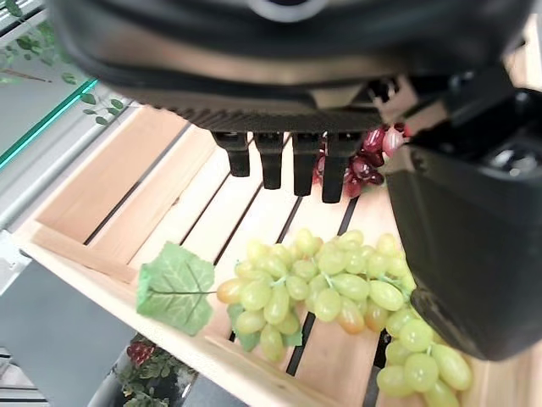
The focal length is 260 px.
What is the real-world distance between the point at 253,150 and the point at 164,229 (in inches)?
5.91

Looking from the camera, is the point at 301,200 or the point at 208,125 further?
the point at 301,200

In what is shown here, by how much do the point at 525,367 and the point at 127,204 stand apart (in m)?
0.355

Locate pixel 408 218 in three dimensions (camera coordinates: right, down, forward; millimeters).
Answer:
(33, 2, 69)

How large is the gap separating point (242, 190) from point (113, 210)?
0.147 metres

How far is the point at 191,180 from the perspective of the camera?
0.354m

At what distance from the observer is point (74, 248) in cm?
26.2

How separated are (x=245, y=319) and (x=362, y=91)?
0.200m

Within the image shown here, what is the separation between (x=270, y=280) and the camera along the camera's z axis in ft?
0.756

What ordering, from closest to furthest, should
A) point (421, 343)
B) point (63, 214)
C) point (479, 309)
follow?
point (479, 309) < point (421, 343) < point (63, 214)

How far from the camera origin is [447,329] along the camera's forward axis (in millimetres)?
79

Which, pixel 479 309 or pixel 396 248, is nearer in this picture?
pixel 479 309

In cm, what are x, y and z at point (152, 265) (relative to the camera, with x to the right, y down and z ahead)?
(-9.1, 3.7, 18.2)

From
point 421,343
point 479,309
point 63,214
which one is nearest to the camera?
point 479,309

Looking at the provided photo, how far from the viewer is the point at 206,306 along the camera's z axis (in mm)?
205

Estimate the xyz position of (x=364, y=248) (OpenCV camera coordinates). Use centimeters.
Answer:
(7.1, 3.2, 22.9)

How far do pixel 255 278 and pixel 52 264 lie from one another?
6.04 inches

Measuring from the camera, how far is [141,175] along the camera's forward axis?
0.313m

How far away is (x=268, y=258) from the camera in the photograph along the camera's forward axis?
0.804 ft

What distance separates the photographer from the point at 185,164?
351 millimetres

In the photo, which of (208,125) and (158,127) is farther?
(158,127)

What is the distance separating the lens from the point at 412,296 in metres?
0.091

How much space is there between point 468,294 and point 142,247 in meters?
0.333
